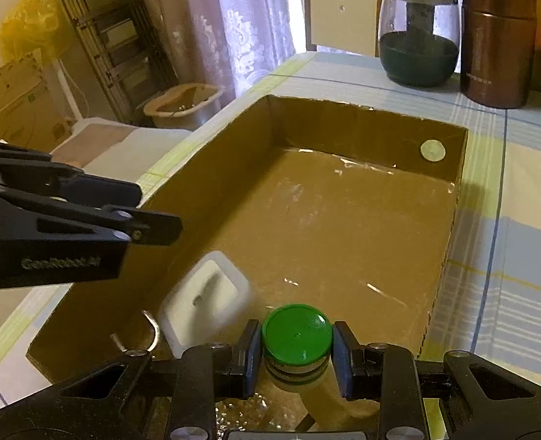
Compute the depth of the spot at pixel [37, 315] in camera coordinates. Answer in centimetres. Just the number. 29.5
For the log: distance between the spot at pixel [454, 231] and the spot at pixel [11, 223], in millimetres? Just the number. 312
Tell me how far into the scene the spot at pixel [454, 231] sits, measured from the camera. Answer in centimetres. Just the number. 29.2
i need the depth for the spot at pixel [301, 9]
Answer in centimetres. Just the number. 138.7
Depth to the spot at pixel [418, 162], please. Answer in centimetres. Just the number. 34.1
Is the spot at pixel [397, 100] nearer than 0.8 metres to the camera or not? yes
